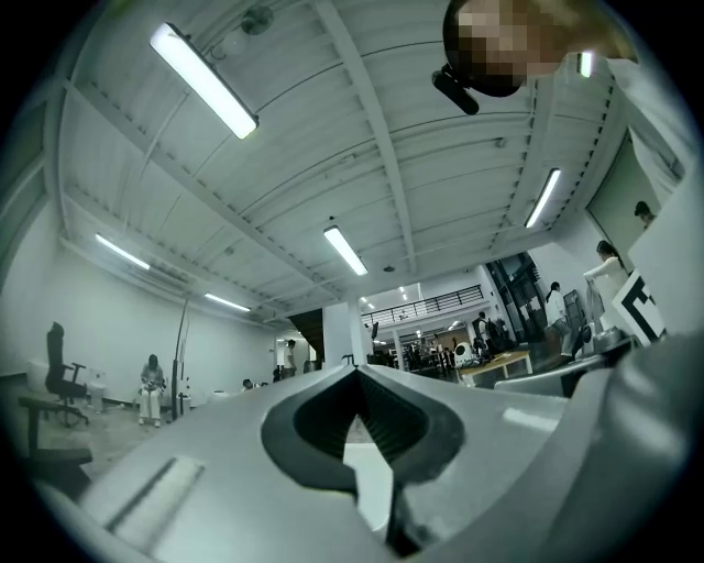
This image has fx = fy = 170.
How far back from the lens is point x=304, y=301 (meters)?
4.28 metres

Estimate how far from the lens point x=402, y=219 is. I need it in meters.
1.95 metres

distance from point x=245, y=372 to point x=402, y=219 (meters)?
5.32 metres

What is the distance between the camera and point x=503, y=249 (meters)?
2.85 metres

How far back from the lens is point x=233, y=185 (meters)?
1.40 metres

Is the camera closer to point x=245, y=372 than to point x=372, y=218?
no

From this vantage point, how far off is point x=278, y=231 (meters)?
2.12 metres

